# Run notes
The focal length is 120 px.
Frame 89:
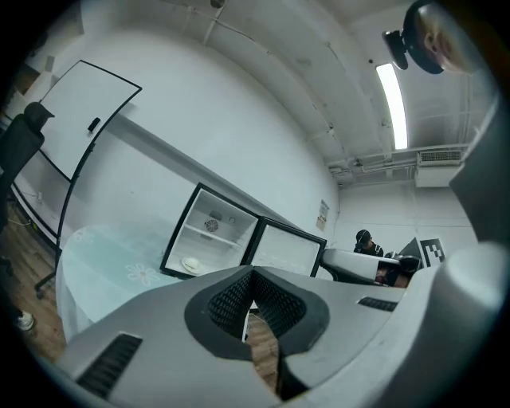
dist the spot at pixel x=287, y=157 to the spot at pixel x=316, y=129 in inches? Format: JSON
{"answer_in": 34}
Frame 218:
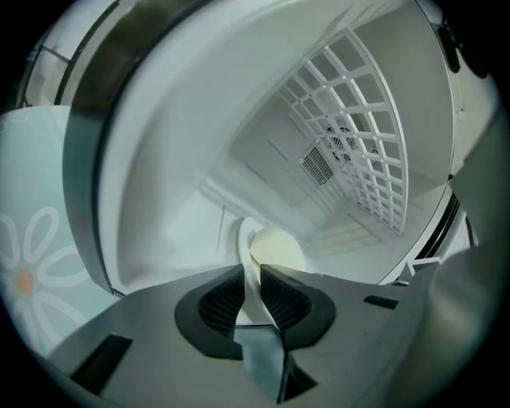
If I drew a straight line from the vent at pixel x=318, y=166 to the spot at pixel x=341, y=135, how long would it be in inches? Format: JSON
{"answer_in": 4}
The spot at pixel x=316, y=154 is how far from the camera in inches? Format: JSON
{"answer_in": 9}
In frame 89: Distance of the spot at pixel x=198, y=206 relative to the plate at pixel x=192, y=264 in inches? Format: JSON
{"answer_in": 14}
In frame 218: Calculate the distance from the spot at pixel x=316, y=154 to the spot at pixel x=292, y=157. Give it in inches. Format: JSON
{"answer_in": 2}
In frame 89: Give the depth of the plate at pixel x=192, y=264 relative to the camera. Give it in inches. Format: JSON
{"answer_in": 22}
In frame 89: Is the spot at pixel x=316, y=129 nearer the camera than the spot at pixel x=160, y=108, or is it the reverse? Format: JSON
{"answer": "spot at pixel x=160, y=108"}
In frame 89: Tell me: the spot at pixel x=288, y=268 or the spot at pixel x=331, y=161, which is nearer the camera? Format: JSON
{"answer": "spot at pixel x=288, y=268"}
